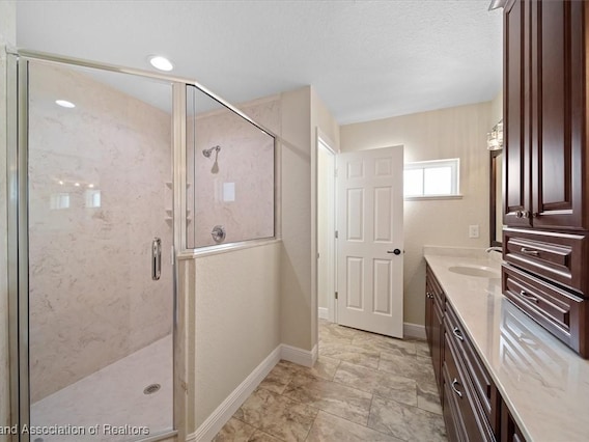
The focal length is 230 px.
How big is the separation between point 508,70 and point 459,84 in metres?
1.12

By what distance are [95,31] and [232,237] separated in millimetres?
1645

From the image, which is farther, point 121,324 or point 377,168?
point 377,168

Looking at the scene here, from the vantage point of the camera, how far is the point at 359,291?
8.67 feet

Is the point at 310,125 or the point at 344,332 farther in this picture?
the point at 344,332

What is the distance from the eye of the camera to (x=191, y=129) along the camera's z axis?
4.62ft

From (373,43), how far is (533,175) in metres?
1.25

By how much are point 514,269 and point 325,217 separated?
208 cm

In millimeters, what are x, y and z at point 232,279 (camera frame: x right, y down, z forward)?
(-434, 411, 1575)

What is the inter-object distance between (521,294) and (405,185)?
6.13 feet

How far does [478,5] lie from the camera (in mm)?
1262

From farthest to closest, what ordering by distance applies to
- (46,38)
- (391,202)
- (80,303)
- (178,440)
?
(391,202), (80,303), (46,38), (178,440)

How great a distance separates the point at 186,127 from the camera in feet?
4.36

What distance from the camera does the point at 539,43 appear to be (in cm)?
86

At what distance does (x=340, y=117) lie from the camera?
271 centimetres

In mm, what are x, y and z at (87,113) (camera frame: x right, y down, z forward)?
(-1690, -872, 1826)

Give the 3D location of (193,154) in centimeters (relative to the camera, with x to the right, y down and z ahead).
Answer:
(-66, -43, 146)

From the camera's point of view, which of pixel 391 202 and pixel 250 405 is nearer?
pixel 250 405

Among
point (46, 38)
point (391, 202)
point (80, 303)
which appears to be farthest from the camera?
point (391, 202)

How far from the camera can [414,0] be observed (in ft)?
4.00

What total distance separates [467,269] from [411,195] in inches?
37.4

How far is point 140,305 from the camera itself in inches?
83.5

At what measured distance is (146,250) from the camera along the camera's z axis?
214 cm
